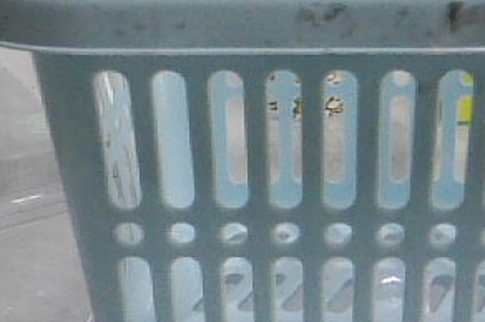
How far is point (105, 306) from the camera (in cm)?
31.9
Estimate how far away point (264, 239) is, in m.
0.299
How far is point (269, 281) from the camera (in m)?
0.307
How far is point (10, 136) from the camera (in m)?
0.625
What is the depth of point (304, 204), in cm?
29.2
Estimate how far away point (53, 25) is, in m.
0.243
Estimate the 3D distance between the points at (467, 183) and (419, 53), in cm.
5.1
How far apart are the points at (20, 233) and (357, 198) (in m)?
0.275
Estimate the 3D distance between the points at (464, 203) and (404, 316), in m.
0.054
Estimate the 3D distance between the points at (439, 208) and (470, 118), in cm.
3.6
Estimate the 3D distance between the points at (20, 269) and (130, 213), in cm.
18.7
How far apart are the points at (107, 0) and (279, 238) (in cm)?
10.7
